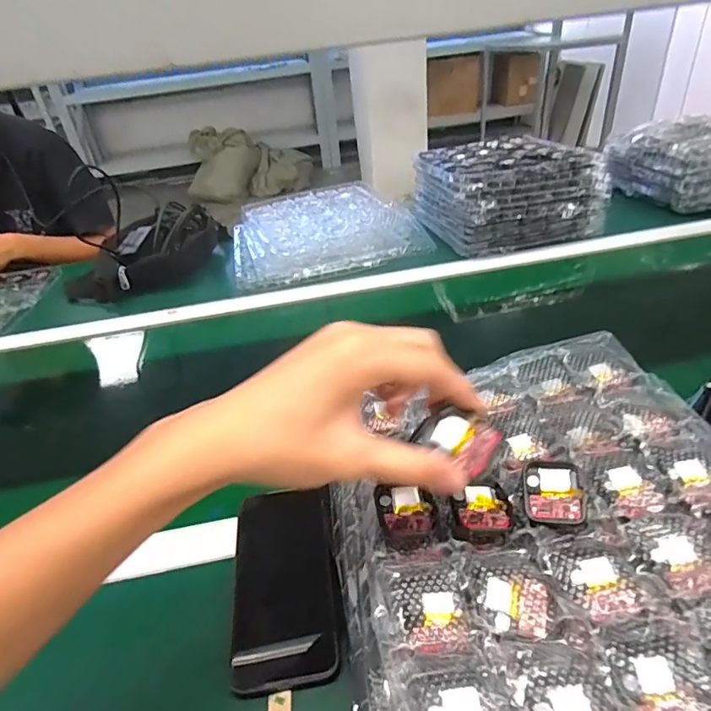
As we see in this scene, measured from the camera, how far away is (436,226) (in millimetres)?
906

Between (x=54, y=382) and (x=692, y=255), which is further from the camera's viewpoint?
(x=54, y=382)

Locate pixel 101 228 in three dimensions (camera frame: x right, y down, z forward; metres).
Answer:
(-0.614, -0.308, 1.191)

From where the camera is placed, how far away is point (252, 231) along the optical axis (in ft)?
3.102

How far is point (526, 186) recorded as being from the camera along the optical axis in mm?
820

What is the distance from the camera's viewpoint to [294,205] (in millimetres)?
1027

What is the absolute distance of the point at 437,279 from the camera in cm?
87.8

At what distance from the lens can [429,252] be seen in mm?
888

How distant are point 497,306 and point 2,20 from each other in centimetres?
85.3

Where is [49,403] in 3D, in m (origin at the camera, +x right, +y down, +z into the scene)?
(-0.728, 0.113, 1.170)

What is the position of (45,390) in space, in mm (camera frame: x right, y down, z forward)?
(-725, 82, 1149)

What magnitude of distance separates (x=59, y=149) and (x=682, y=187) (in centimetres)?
128.8

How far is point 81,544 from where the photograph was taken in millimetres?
216

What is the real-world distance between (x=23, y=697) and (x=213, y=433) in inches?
13.13

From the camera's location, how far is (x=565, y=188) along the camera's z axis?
815mm

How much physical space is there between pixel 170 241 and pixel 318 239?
10.17 inches

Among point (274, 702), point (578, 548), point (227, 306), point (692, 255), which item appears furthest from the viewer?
point (692, 255)

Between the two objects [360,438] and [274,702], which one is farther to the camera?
[274,702]

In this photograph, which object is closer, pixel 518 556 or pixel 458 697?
pixel 458 697

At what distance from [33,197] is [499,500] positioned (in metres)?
1.193

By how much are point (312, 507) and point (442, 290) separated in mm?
566

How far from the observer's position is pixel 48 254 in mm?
1111

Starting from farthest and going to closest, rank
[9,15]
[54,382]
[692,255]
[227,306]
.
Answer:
1. [54,382]
2. [692,255]
3. [227,306]
4. [9,15]
